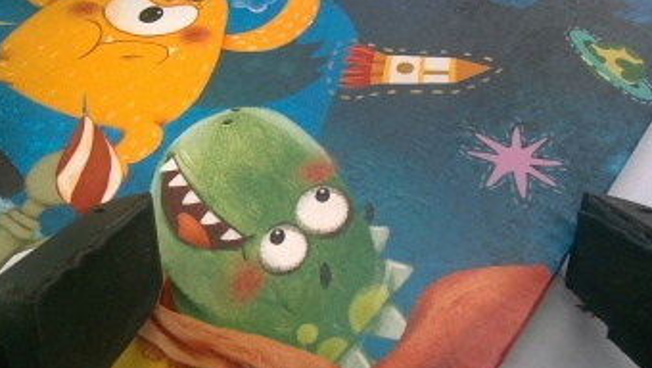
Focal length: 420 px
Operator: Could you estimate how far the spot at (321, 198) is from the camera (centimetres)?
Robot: about 9.4 centimetres
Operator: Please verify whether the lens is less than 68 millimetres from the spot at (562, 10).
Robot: nope
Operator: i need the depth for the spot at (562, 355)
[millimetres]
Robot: about 93 millimetres
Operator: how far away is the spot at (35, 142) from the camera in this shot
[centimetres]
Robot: about 10.7 centimetres
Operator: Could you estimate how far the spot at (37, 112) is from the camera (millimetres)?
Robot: about 115 millimetres
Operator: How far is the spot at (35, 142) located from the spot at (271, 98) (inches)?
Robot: about 2.4 inches
